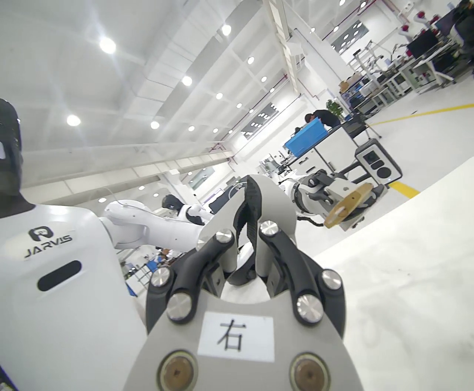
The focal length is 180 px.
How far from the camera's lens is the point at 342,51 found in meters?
5.504

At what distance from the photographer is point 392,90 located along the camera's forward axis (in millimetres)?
4765

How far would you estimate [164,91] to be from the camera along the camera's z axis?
3.418 m

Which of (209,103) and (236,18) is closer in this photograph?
(236,18)

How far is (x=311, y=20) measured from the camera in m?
4.494

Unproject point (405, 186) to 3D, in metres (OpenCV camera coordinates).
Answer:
(1.699, -0.017, 1.726)

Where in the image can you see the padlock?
(347, 206)

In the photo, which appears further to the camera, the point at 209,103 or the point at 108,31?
the point at 209,103

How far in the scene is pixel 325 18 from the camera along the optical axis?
4697mm

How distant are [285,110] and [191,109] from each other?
338.4 cm

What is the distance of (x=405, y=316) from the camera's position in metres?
0.259

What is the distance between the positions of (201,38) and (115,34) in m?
1.379

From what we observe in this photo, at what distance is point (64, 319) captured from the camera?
24.8cm

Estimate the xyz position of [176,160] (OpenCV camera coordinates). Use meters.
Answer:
(-2.288, -1.000, 6.191)

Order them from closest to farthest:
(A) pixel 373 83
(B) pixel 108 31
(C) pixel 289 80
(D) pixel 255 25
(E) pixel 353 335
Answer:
(E) pixel 353 335 < (B) pixel 108 31 < (D) pixel 255 25 < (A) pixel 373 83 < (C) pixel 289 80

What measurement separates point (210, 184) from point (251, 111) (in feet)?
10.433

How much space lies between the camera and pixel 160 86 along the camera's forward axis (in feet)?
10.660

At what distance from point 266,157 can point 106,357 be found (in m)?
6.414
